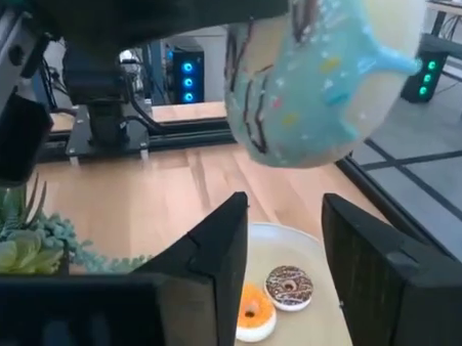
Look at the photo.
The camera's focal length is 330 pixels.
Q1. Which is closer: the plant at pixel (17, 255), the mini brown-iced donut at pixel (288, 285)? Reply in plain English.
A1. The plant, it seems.

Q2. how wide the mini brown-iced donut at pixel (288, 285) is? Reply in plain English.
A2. 48 millimetres

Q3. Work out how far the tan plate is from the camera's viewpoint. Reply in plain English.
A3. Estimated at 385 millimetres.

